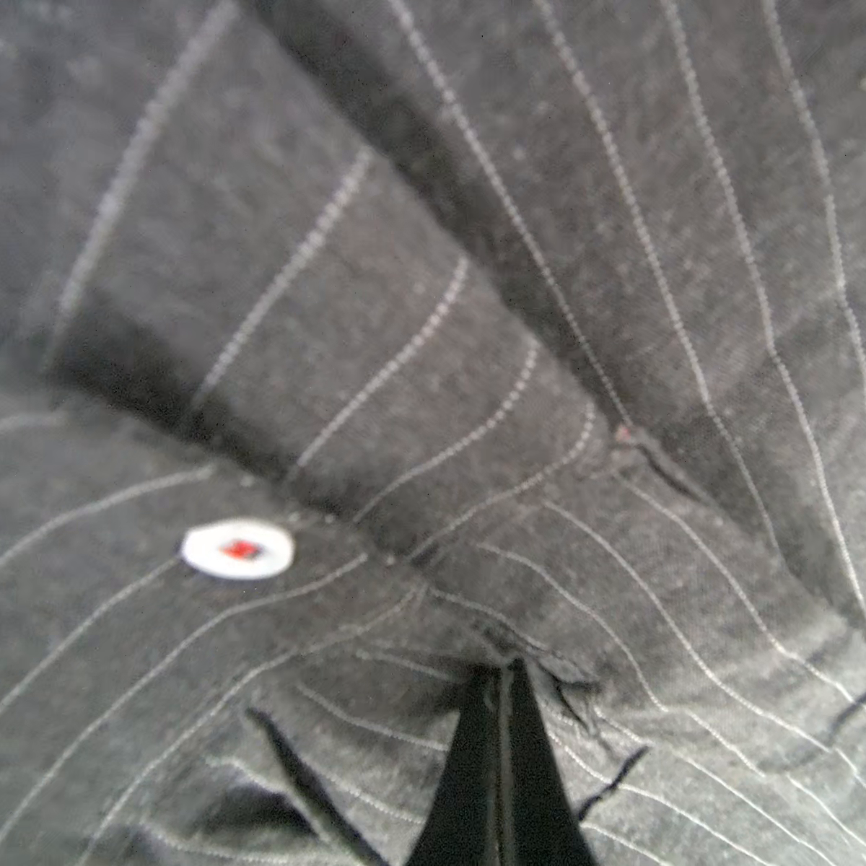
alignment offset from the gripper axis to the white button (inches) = 1.4 to the left and 1.7 up
